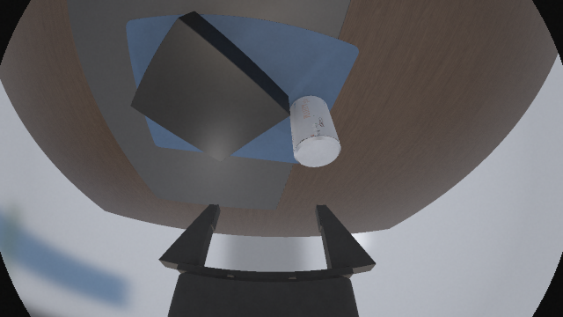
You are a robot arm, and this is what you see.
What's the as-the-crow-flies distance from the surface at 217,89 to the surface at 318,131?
16 cm
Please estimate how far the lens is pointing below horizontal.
38 deg
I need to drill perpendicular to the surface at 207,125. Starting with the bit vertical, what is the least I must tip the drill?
0 deg
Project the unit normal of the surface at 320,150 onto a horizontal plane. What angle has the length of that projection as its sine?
0 deg
